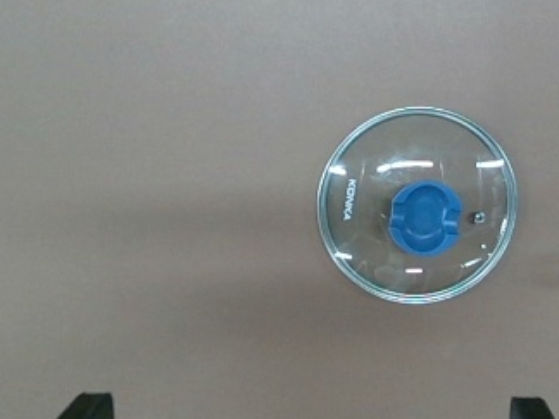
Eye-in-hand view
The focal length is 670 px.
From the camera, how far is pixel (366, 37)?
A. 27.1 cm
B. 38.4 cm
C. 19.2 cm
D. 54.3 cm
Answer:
D
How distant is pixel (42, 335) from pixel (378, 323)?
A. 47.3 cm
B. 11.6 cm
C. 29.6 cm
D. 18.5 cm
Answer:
C
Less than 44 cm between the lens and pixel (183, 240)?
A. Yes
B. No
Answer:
B
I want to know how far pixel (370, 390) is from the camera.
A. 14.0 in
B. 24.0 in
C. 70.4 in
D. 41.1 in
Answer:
B
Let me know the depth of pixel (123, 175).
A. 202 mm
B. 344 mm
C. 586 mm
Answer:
C
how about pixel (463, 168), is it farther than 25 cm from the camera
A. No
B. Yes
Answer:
B
